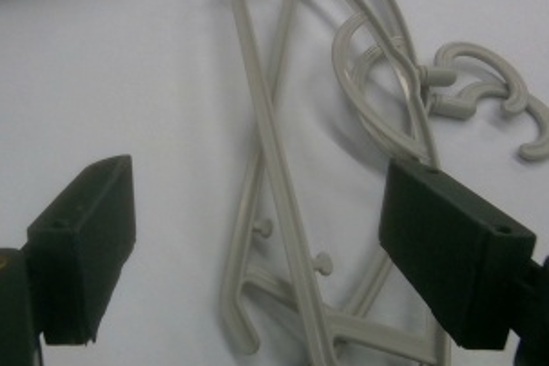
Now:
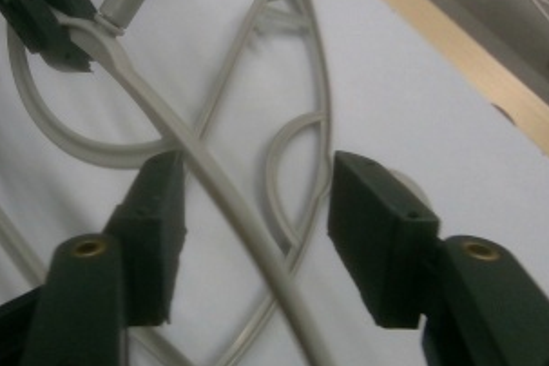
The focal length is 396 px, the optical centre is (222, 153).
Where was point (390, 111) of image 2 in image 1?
[472, 26]
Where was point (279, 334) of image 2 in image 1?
hidden
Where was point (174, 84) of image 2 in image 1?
[234, 38]
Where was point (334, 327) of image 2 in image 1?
hidden
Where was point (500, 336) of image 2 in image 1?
on the gripper
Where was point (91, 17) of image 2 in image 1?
moved
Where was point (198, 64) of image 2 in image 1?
[253, 16]
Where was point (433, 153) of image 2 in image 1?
[536, 58]
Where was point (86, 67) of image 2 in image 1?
moved
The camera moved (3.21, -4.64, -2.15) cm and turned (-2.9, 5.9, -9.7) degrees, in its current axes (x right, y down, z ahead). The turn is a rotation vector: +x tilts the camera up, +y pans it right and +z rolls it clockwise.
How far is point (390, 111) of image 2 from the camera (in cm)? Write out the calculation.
Same point in image 1: (472, 26)
Lens distortion: small
Without the rotation = (472, 26) rotated by (2.9, -5.9, 9.7) degrees = (440, 51)
Shift in y = 51 - 111 = -60 px
Pixels from centre = 51 - 153 = -102 px
Depth = (focal length * move down - pixels from centre * move ahead) / shift = (396 * (-4.64) - (-102) * (-2.15)) / (-60) = (-1837.44 - 219.3) / (-60) = -2056.74 / (-60) = 34.3 cm
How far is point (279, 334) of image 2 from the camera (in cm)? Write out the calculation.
Same point in image 1: hidden, so can't triangulate
Depth: about 23.4 cm
